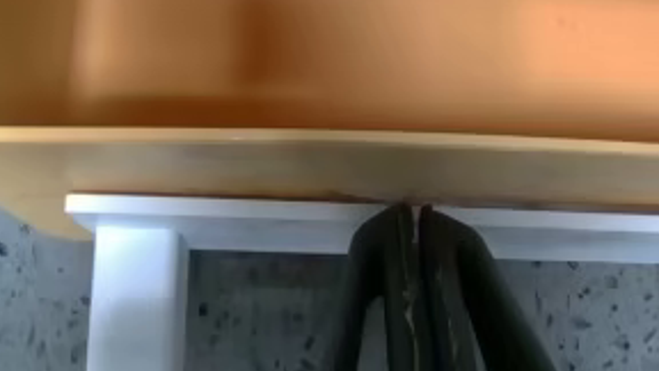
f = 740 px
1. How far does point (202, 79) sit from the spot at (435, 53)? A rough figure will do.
2 inches.
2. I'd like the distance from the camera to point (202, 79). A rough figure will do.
6 inches.
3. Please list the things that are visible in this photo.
The photo shows an orange-brown tray-like object, a white frame, a pair of black gripper fingers and a speckled grey surface.
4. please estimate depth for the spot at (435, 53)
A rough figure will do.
6 inches.
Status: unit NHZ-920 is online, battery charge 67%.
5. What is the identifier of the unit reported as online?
NHZ-920
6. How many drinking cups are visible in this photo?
None are visible.
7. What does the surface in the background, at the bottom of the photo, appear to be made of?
It appears to be made of speckled grey stone or a stone-like material.
